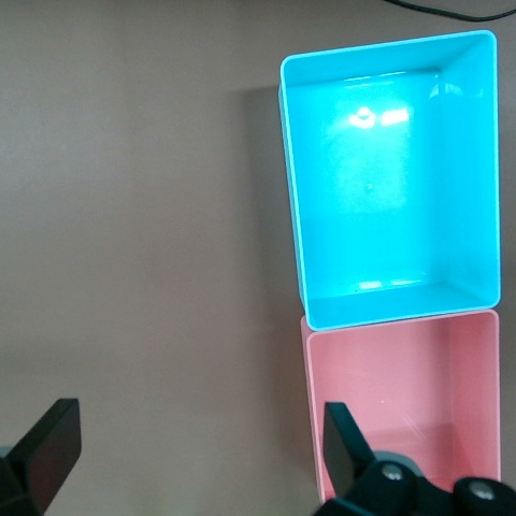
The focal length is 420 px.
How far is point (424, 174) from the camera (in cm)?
58.0
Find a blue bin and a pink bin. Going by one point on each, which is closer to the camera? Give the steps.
Blue bin: at (391, 123), depth ≈ 56.7 cm
Pink bin: at (417, 381), depth ≈ 63.1 cm
Depths: 56.7 < 63.1
Closer to the camera: blue bin
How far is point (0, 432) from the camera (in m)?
0.632
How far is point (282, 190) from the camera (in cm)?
58.0
